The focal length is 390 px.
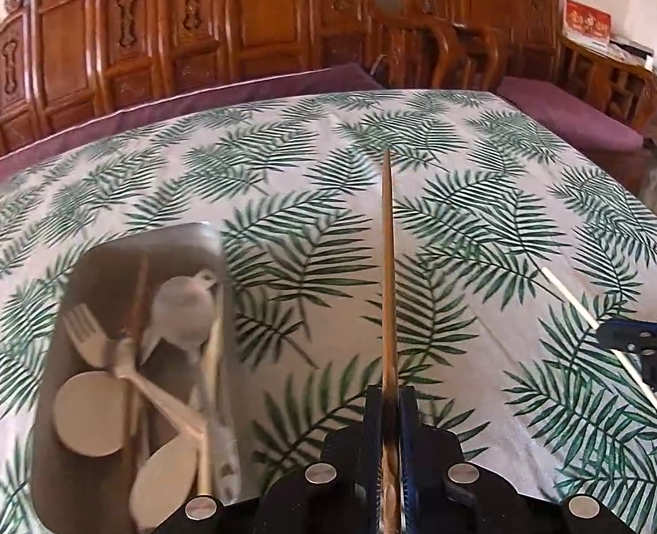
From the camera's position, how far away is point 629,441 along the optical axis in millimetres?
179

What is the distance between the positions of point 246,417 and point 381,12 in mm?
1255

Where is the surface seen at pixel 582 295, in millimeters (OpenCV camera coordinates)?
(216, 21, 279)

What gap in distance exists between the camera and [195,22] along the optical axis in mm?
1015

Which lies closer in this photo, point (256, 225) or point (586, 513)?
point (586, 513)

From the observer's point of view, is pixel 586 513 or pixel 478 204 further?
pixel 478 204

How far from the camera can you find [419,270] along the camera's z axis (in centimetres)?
30.6

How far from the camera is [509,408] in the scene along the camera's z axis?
0.212 m

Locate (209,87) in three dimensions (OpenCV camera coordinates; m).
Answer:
(-0.405, -0.585, 1.126)

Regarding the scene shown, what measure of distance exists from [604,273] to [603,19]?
1.700 metres

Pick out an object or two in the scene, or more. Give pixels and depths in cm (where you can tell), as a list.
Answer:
- cloth [486, 226]: 35.1 cm
- fork [90, 333]: 23.1 cm
- bin [46, 478]
- dark chopstick [387, 277]

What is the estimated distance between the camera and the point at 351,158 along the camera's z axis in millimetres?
451

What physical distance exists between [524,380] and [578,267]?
15.1cm

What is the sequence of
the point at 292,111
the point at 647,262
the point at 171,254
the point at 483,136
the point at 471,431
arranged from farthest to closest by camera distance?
1. the point at 292,111
2. the point at 483,136
3. the point at 647,262
4. the point at 171,254
5. the point at 471,431

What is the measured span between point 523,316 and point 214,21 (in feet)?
4.088

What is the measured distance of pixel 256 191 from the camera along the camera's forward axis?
401 mm

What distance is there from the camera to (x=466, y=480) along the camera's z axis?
0.066 meters

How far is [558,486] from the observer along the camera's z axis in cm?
16.9
